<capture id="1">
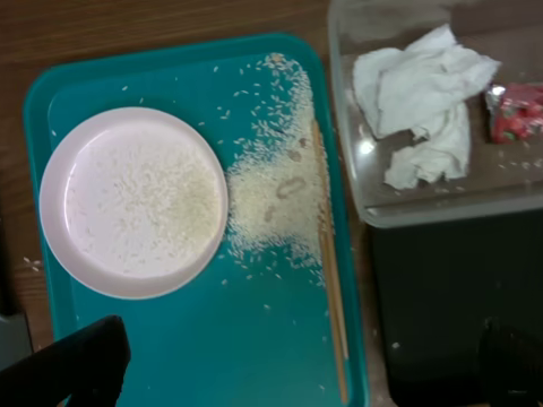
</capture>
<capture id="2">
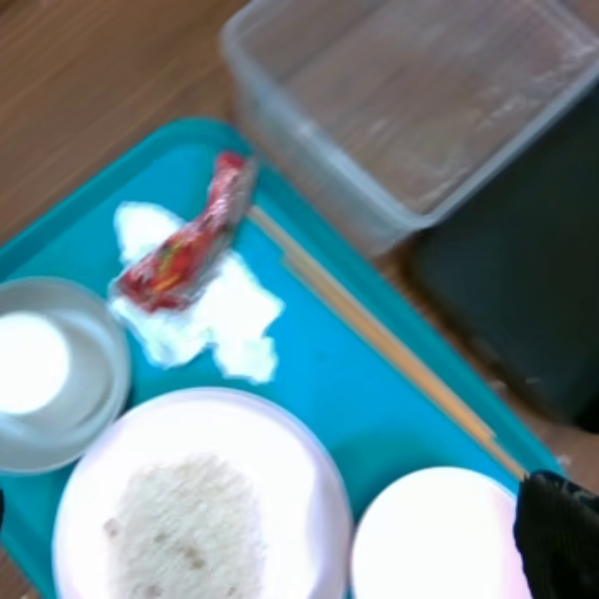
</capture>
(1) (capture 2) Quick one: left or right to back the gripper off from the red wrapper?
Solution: right
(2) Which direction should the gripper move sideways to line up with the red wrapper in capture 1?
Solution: right
